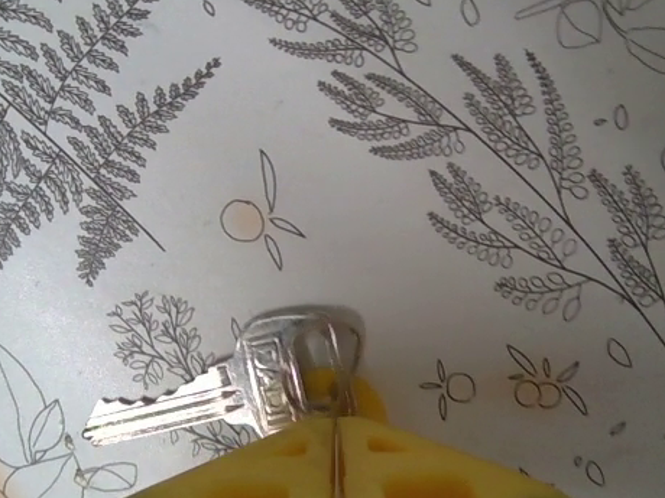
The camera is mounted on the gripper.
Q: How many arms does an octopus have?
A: An octopus has eight arms.
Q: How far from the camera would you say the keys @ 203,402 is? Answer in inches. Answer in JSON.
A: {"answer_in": 4.3}
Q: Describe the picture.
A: A silver metal key with a ring lies on a pale surface printed with leaves and berries, next to yellow gripper fingers.
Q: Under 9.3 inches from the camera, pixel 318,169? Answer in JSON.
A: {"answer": true}
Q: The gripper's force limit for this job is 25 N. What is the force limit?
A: The force limit is 25 N.
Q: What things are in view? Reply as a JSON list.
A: ["key", "key ring", "yellow gripper fingers", "plant-patterned surface"]
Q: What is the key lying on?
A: a surface with plant drawings
